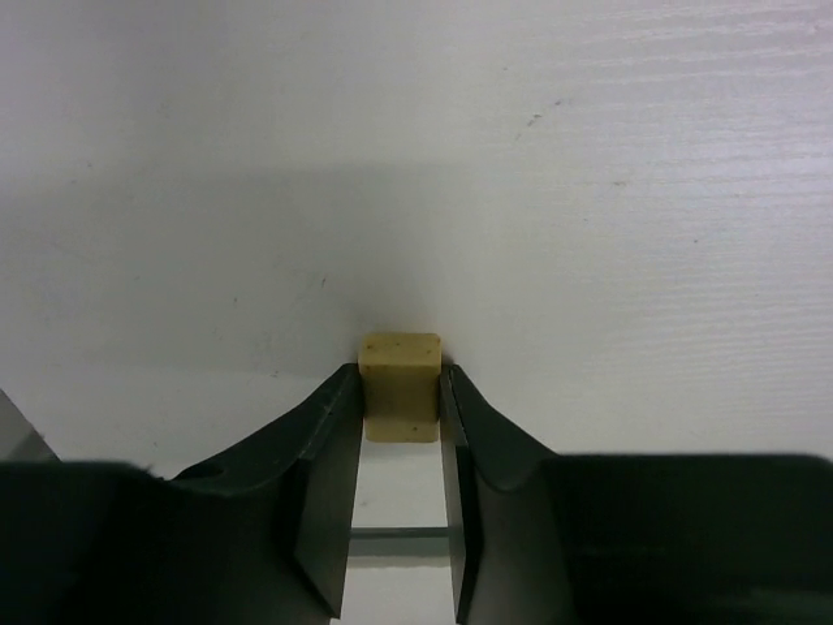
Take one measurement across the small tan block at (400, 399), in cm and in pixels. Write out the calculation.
Actual size ≈ 3.3 cm
Opposite edges: (400, 332), (400, 442)
Size in pixels = 442 - 332 = 110 px
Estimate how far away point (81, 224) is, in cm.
13.0
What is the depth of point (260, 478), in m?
0.07
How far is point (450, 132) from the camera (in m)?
0.11
